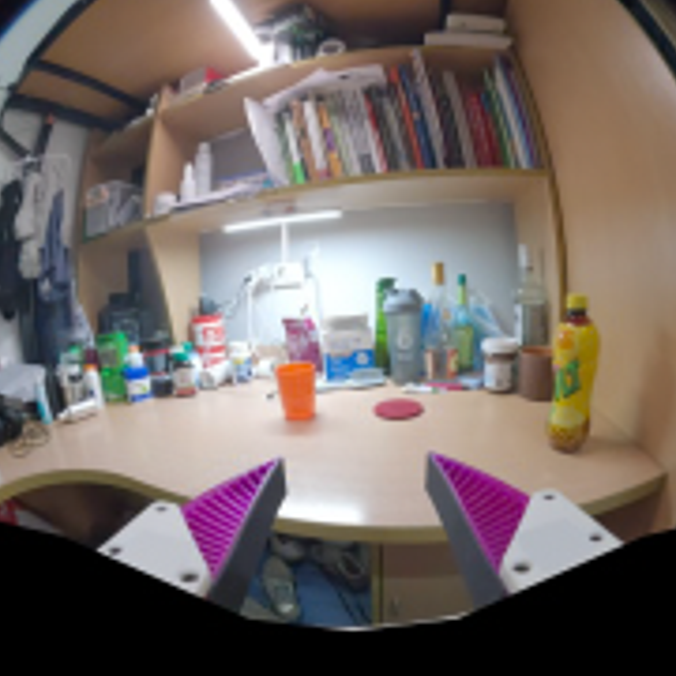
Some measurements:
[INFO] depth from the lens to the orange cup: 57.9 cm
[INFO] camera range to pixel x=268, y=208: 73.2 cm
